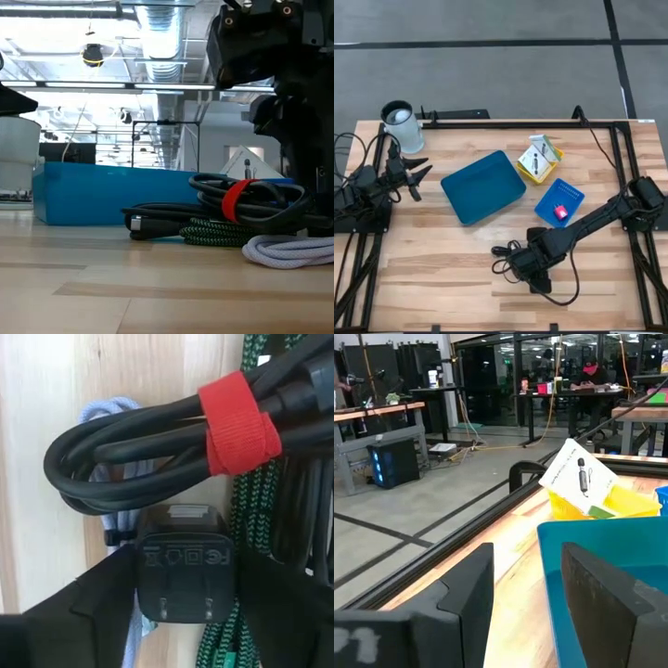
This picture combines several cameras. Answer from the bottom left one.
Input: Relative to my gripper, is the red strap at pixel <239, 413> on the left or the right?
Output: Right.
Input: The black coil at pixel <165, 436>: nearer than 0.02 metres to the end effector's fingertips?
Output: No.
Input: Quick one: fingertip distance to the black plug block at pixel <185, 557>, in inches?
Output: 0.7 inches.
